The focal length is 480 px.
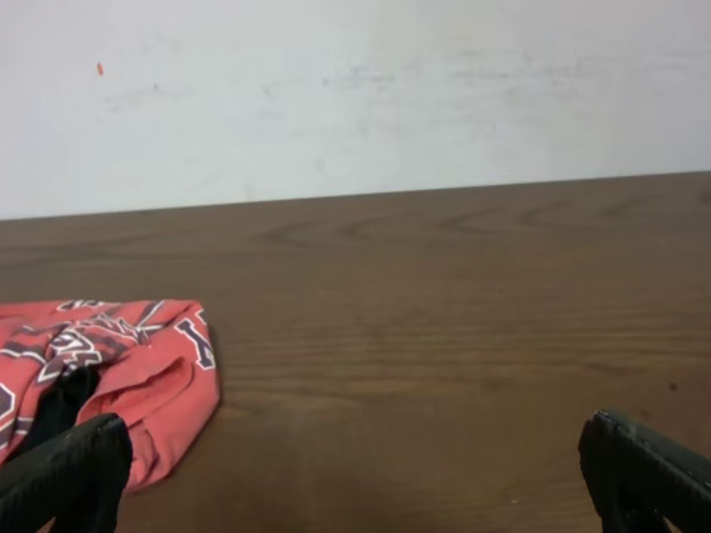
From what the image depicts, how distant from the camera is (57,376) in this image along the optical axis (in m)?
0.29

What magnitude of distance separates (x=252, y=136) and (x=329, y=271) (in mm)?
217

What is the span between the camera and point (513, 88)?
578 mm

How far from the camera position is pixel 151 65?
0.52 metres

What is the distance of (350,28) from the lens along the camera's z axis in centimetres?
52.6

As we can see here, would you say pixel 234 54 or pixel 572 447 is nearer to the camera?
pixel 572 447

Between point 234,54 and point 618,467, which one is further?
point 234,54

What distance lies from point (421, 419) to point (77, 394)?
21.3 centimetres

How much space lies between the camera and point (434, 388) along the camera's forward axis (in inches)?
13.08

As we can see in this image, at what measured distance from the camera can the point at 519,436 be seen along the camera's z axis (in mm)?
296

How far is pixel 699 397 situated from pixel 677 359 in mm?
37

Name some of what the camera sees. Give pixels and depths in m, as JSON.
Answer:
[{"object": "pale wall", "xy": [326, 89], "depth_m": 0.556}]

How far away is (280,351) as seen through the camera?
0.37 meters

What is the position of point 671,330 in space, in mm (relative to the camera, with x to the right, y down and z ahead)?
(251, 51, 377)

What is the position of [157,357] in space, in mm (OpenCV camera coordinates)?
(-126, 58, 305)

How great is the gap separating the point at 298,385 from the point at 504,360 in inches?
5.95

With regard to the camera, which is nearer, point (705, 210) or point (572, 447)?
point (572, 447)

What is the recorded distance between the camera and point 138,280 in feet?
1.51
